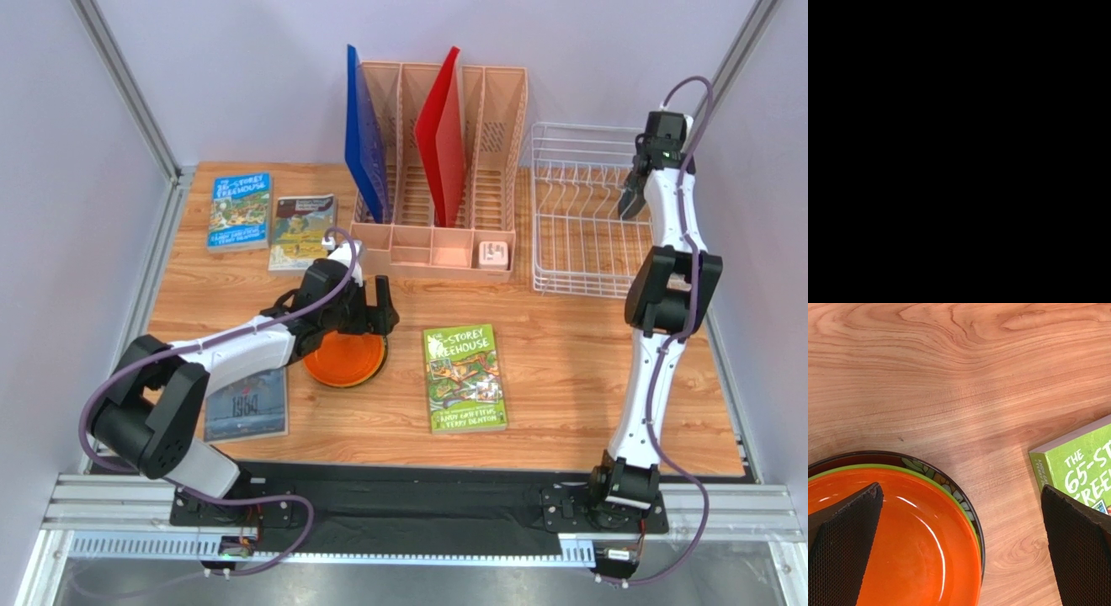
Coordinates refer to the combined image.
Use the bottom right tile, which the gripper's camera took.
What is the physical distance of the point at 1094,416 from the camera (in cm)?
26.1

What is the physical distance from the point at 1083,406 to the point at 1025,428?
0.224ft

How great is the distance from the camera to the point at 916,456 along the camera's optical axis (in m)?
0.203

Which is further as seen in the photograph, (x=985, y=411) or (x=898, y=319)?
(x=985, y=411)

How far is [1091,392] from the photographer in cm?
25.9

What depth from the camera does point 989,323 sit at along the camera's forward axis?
0.220 meters

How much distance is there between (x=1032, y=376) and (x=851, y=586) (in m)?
0.205

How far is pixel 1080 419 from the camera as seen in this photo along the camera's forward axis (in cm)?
25.5

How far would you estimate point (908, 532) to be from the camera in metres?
0.190

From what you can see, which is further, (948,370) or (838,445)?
(948,370)

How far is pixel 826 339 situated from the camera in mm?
180

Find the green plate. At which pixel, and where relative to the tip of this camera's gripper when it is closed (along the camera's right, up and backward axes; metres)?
(931,481), offset (-0.019, 0.003, -0.030)

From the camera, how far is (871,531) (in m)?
0.132

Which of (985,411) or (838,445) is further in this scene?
(985,411)

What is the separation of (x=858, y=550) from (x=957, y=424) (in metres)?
0.123

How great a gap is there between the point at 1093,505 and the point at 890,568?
17.2cm

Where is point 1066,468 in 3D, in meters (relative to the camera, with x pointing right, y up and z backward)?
(0.087, -0.011, -0.221)

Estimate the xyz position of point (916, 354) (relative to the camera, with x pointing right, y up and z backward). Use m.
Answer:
(-0.031, 0.073, -0.200)
